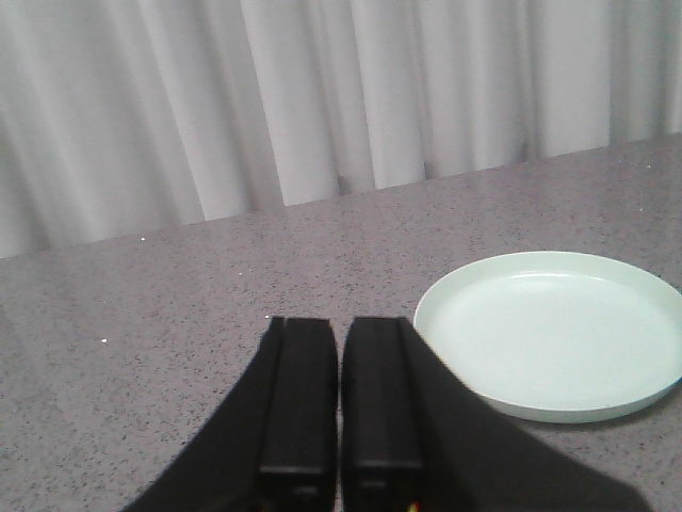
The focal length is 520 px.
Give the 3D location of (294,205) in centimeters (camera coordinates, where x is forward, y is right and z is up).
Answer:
(73.2, -6.6, 3.8)

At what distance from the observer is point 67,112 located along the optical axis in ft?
2.261

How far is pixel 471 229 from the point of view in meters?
0.559

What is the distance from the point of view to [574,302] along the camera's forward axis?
40.3cm

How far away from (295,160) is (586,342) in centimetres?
45.3

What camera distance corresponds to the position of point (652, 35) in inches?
26.70

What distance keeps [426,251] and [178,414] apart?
0.917 ft

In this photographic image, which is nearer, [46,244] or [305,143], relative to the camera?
[305,143]

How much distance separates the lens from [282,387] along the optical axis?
87 mm

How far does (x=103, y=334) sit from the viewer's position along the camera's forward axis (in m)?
0.508

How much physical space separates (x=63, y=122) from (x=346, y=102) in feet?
1.229

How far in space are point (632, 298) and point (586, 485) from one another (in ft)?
1.233

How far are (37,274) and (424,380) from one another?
2.368 ft

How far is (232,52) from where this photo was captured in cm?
68.5

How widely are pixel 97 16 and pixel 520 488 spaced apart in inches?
29.20

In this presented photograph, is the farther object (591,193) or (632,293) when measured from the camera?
(591,193)

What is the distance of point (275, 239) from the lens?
0.637 metres

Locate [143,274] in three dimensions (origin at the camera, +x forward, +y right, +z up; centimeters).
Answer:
(61.7, -23.3, -5.0)

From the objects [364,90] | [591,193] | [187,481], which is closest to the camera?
[187,481]

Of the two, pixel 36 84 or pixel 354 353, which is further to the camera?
pixel 36 84

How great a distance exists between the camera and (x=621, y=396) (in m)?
0.312

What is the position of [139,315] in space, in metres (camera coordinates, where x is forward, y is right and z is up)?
(0.527, -0.204, -0.083)

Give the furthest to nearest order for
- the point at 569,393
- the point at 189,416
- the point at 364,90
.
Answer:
the point at 364,90, the point at 189,416, the point at 569,393
